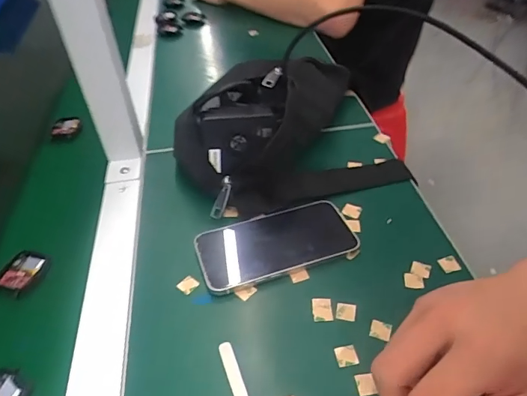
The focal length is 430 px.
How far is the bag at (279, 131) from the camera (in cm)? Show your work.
Edge pixels: (175, 124), (412, 179)
Real size across the line of sight ~ 28.2 cm
Apparent size = sqrt((412 - 175)**2 + (179 - 124)**2) = 243 px
Depth = focal length * real size / apparent size = 430 * 28.2 / 243 = 49.9 cm
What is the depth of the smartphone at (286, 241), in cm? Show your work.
Edge pixels: (200, 268), (344, 220)
Real size across the line of sight ~ 14.3 cm
Apparent size = sqrt((344 - 200)**2 + (268 - 220)**2) = 152 px
Depth = focal length * real size / apparent size = 430 * 14.3 / 152 = 40.5 cm
